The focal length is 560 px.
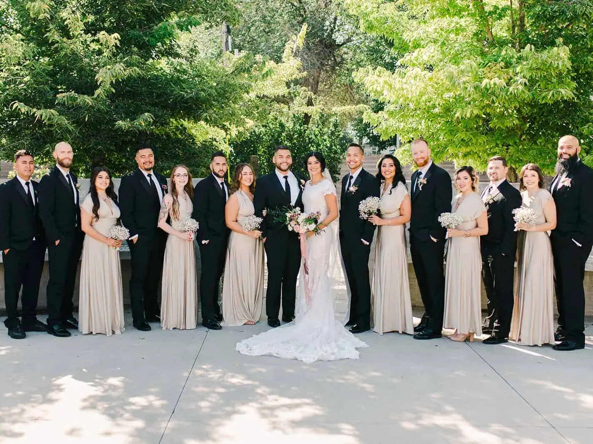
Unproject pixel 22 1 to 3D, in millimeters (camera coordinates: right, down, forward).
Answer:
(-4754, -3836, 9697)

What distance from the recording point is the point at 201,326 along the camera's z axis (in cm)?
712

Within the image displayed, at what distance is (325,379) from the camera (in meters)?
5.16

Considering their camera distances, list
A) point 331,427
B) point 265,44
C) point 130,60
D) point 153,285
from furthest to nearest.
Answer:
point 265,44 > point 130,60 > point 153,285 > point 331,427

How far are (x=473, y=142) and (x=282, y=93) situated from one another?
12165 mm

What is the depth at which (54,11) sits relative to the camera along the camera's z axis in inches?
390

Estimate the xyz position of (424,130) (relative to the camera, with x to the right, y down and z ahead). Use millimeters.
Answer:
(2415, -1729, 10593)

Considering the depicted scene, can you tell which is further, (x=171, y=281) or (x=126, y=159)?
(x=126, y=159)

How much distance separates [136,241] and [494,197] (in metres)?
4.26

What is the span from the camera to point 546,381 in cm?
514

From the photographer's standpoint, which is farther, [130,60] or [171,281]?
[130,60]

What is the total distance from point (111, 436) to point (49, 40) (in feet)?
25.8

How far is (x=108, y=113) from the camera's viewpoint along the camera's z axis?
9954mm

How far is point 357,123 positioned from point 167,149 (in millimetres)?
19021

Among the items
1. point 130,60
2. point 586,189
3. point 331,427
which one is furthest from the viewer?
point 130,60

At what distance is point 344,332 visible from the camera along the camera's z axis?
640cm

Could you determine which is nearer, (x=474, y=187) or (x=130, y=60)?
(x=474, y=187)

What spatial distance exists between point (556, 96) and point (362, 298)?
15.5ft

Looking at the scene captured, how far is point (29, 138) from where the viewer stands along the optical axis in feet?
33.0

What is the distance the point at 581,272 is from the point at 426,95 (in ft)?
15.0

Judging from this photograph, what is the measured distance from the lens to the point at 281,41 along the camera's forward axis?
2581cm

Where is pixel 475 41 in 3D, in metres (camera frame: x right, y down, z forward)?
(3.16, -3.18, 9.87)

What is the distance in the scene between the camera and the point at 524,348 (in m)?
6.19
